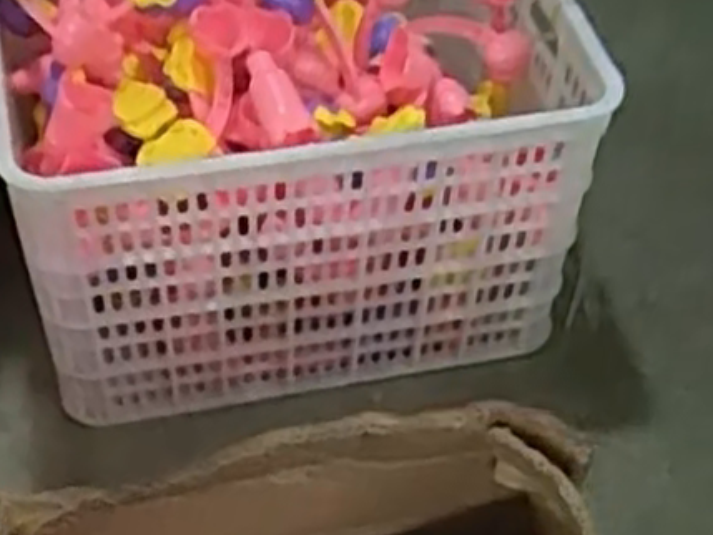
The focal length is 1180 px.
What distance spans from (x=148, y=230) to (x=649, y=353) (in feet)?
2.201

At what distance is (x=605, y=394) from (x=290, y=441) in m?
0.815

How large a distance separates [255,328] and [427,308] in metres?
0.200

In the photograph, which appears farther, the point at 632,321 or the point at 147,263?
the point at 632,321

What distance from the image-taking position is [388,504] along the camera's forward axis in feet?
2.757

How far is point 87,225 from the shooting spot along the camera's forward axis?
1114mm

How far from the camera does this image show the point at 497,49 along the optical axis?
55.41 inches

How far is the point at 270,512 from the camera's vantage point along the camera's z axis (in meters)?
0.812

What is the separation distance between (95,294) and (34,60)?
0.259 metres

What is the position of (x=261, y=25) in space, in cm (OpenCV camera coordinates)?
(-10.0, -25.3, 125.9)

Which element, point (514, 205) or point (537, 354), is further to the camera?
point (537, 354)

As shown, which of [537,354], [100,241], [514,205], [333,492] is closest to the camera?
[333,492]

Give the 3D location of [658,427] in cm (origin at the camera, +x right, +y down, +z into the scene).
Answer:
(35.5, 18.8, 137.4)

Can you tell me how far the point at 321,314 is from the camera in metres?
1.317

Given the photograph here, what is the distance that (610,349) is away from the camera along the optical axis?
1.485 meters

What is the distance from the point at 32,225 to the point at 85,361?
0.695 ft

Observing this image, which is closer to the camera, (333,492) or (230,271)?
(333,492)

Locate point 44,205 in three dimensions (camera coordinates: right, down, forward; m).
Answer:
(-0.291, -0.057, 1.098)

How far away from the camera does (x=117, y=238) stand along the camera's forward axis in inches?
45.10

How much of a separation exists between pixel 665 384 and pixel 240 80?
0.622 metres

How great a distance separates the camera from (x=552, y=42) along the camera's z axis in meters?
1.322

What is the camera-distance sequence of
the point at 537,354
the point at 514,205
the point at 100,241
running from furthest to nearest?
the point at 537,354 → the point at 514,205 → the point at 100,241

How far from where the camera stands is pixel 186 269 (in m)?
1.209
